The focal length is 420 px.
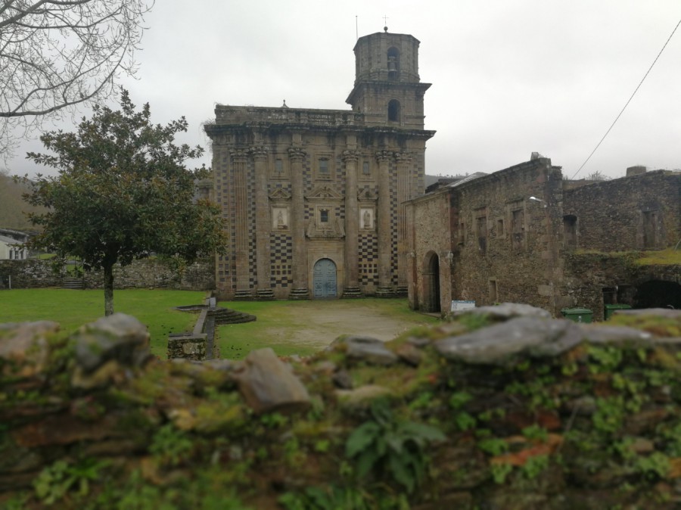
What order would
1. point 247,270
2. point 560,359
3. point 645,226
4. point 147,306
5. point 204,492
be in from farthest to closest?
point 247,270
point 147,306
point 645,226
point 560,359
point 204,492

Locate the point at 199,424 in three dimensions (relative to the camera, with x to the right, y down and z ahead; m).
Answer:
(-0.92, 1.10, 2.71)

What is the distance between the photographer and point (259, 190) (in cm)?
2816

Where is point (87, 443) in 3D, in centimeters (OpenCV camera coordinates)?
(-159, 119, 263)

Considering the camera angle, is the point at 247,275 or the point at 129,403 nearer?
the point at 129,403

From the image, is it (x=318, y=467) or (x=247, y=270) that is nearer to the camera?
(x=318, y=467)

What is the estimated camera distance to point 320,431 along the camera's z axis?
2.80m

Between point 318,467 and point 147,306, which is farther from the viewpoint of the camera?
point 147,306

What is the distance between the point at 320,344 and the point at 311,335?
6.20ft

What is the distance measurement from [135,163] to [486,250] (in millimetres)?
13590

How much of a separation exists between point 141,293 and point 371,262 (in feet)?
49.8

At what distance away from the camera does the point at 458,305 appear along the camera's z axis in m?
14.0

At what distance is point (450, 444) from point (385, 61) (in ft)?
107

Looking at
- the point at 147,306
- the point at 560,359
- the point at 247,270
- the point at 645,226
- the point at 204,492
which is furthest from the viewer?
the point at 247,270

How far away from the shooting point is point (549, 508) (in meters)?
3.03

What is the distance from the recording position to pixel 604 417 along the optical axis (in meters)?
3.10

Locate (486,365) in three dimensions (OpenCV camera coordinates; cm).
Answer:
(105, 79, 300)

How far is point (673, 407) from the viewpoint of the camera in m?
3.19

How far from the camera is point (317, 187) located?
1147 inches

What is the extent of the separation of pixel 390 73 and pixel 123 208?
85.2 feet

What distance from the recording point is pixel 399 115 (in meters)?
31.4

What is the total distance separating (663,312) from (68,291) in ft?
101

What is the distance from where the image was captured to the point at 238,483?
267 centimetres
